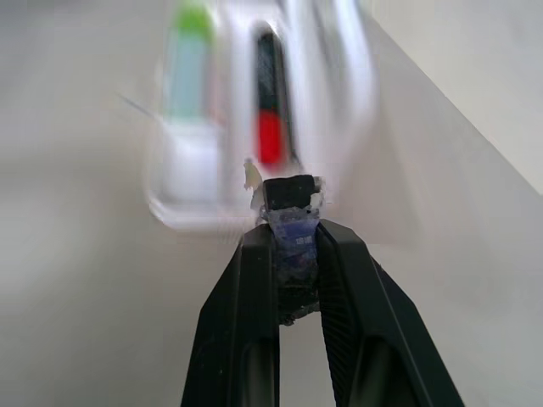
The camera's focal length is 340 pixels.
Depth estimate for the marker at (269, 101), please. Use cm. Roughly is fine. Format: JSON
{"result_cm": 22}
Estimate the true distance between the point at (433, 366) and the marker at (269, 101). Use cm. Roughly is fine. Format: JSON
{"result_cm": 19}
Determine the distance from the point at (361, 393) to the point at (355, 290). Use cm. Roughly is fine. Format: JSON
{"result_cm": 2}
Which is closer to where the photo was taken from, the point at (284, 238) or the point at (433, 366)? Format: JSON
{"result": "point at (433, 366)"}
Depth-wise, which is further back, the point at (277, 250) or the point at (356, 379)? Format: JSON
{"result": "point at (277, 250)"}
Looking at this photo, what's the depth of the point at (288, 288), in cm? Roughly is fine. Format: JSON
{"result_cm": 9}
Estimate, in the real 3D scene, the distance from the point at (277, 250) to the point at (356, 379). Use cm. Roughly is fine. Format: JSON
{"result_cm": 3}
